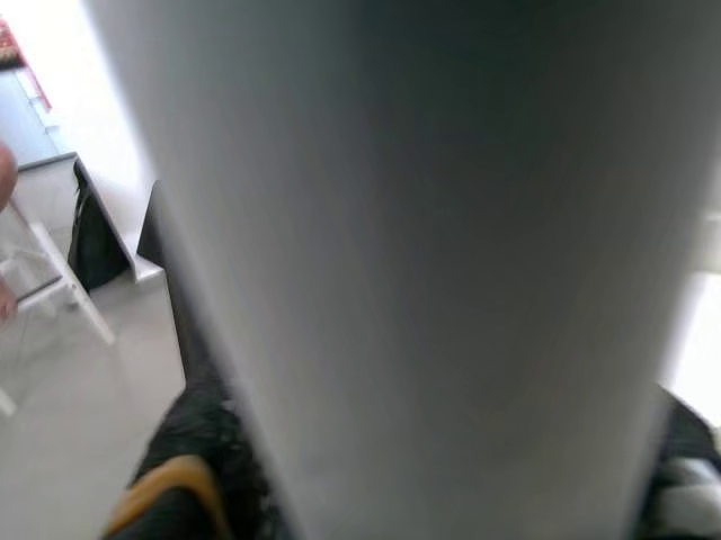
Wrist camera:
[request] Where along the depth axis is the leg at [416, 258], counting from the camera, in cm?
[reply] 4.7cm
[request] I need to know: is pixel [646, 152] over 6.7cm from the camera? (yes/no)
[reply] no
[request] Tell me how far into the scene pixel [439, 420] sits, measured from the camera. Answer in cm.
[reply] 5.7cm
